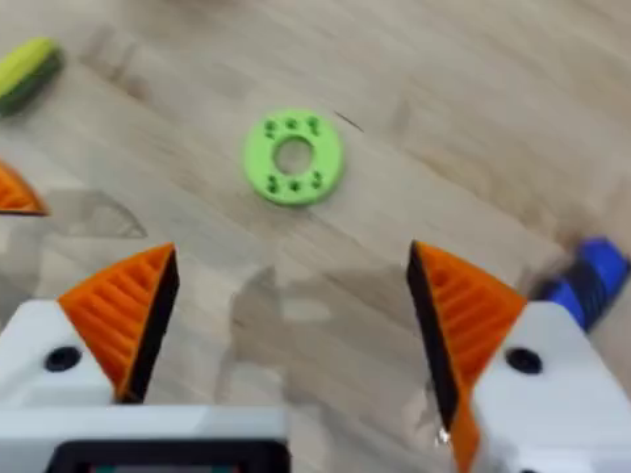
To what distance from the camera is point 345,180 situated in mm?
443

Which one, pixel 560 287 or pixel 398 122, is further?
pixel 398 122

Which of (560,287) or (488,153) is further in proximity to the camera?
(488,153)

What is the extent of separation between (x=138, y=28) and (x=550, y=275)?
0.443 m

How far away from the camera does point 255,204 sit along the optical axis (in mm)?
438

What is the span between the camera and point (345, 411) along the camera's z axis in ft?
1.395

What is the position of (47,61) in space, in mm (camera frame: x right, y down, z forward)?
(-248, -163, 426)

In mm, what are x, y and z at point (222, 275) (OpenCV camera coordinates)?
(-84, 35, 432)

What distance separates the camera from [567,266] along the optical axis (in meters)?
0.443

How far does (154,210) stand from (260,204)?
99 millimetres

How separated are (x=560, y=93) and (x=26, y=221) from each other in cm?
50.7

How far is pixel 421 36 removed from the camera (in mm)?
457

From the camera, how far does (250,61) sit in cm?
44.9

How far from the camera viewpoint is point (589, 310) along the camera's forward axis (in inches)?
15.84

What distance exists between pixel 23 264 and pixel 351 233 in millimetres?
304

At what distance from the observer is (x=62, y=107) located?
17.27 inches

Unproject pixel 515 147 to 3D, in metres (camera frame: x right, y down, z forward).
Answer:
(0.182, -0.081, 0.451)

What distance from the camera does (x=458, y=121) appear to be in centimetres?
45.1

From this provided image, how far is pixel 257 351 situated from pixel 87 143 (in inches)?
9.83

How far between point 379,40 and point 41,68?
315mm
